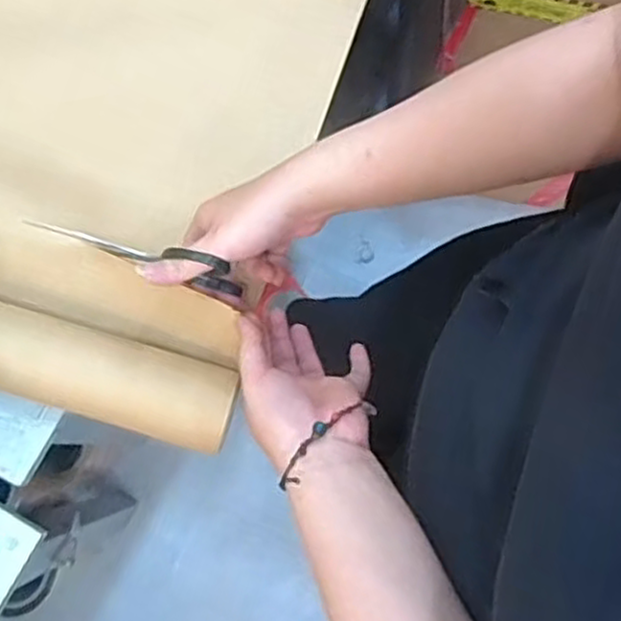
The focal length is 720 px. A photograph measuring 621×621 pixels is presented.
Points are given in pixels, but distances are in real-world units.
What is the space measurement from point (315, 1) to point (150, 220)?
0.889 ft

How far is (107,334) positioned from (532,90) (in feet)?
1.170

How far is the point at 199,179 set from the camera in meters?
0.620

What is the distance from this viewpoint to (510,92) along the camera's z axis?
399mm

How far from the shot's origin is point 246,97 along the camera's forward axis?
2.117 feet

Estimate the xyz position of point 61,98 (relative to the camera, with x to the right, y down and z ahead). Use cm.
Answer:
(-22.6, -19.5, 61.7)

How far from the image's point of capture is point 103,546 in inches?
49.73

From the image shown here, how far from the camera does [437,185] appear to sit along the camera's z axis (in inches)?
17.93

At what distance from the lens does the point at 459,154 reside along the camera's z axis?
1.410 feet

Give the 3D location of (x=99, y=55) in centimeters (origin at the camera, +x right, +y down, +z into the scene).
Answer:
(-19.9, -24.2, 63.4)

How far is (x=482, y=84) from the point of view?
0.404 metres

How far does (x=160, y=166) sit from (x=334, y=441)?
11.70 inches

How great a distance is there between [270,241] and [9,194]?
0.735 ft

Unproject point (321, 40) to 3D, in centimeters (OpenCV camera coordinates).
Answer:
(1.1, -26.2, 65.5)

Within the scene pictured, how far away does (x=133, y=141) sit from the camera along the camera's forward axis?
0.620 metres

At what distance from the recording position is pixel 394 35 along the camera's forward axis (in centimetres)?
146.6
